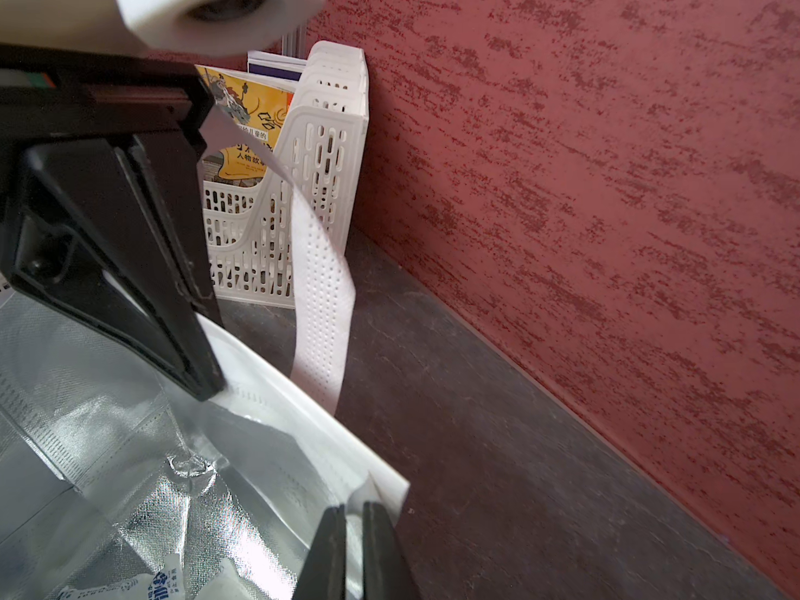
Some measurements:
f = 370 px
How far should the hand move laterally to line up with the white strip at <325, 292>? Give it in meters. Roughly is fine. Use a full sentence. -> In the left-right direction, the white strip at <325, 292> is displaced from the claw by 0.01 m to the left.
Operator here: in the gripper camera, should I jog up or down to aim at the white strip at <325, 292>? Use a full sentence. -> Seen from the hand camera, aiming at the white strip at <325, 292> calls for a shift up.
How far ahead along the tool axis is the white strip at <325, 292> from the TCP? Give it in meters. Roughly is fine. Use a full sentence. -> The gripper's remaining advance to be level with the white strip at <325, 292> is 0.06 m.
